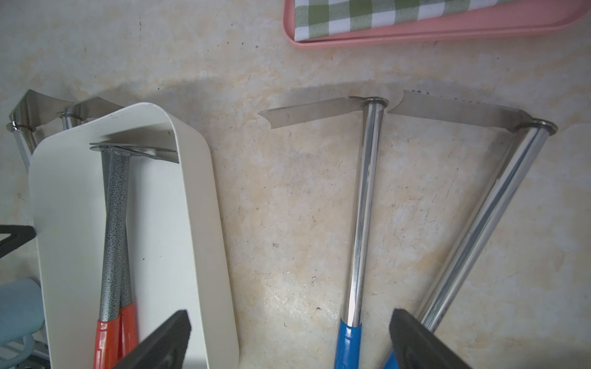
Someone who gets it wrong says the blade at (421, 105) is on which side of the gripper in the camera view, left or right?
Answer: Left
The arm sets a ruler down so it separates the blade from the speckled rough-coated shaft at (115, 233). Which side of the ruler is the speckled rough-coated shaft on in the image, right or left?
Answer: Left
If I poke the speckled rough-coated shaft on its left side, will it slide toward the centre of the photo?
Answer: Yes
